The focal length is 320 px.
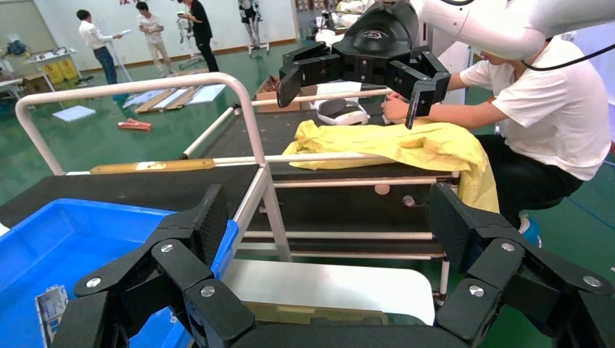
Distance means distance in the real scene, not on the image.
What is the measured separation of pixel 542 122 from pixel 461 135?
0.324m

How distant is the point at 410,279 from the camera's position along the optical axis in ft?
2.480

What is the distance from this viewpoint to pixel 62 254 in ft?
1.779

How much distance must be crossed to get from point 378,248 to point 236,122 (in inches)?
41.46

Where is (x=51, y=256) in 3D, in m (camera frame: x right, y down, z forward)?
(-0.444, 0.136, 0.540)

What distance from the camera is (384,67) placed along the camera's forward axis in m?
0.300

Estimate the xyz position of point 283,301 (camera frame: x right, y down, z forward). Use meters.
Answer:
(-0.056, 0.280, 0.709)

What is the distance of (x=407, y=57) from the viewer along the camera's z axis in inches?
11.85

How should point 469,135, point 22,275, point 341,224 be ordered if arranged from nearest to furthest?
point 22,275 < point 469,135 < point 341,224

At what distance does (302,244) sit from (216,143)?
2.200 ft

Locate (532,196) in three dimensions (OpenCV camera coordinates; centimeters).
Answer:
(85.2, 7.0, 118.8)

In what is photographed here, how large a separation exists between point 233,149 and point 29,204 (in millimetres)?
845

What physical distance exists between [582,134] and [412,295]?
83.8 centimetres

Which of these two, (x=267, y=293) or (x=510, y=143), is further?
(x=510, y=143)

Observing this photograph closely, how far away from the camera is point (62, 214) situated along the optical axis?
568 mm

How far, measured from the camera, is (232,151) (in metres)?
1.509

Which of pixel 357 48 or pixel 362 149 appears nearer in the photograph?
pixel 357 48

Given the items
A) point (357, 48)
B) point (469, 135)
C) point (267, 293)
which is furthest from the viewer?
point (469, 135)

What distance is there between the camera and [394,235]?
1316 mm

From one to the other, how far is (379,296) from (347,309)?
9.5 centimetres

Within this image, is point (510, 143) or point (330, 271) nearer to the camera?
point (330, 271)

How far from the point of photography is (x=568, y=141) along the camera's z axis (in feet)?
3.460

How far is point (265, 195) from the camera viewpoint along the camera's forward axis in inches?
33.08
